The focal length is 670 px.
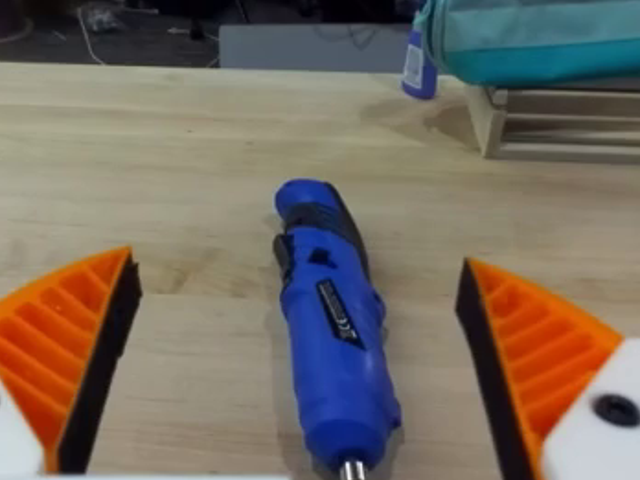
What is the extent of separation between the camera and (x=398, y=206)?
48.7 centimetres

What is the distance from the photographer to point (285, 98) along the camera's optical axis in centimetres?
61.1

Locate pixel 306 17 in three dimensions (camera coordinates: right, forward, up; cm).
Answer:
(-6.6, 308.8, 103.4)

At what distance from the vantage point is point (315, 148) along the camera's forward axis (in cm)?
54.7

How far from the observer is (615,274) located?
1.441ft

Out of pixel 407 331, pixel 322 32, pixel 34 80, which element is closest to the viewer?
pixel 407 331

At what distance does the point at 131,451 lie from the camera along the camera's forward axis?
32.3 centimetres

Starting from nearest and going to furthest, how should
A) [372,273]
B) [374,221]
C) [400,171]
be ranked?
[372,273]
[374,221]
[400,171]

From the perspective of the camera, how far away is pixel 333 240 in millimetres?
394

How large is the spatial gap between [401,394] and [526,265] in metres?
0.139

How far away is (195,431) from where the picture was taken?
33.4 centimetres

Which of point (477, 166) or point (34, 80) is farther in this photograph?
point (34, 80)

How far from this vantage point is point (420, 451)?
332mm

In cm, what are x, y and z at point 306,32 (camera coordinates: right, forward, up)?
(-3.3, 156.0, 48.7)

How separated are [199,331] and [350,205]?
0.158m

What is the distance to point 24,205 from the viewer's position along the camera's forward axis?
1.547ft

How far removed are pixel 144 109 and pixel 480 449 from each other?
0.407 m

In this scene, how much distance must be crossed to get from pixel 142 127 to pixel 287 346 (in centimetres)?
27.3

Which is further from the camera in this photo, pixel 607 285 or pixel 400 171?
pixel 400 171

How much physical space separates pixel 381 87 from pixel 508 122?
145 millimetres

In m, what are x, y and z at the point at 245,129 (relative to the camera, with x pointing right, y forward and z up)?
(-0.063, 0.564, 0.094)

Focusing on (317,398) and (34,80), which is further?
(34,80)

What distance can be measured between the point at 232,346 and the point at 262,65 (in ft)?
3.794
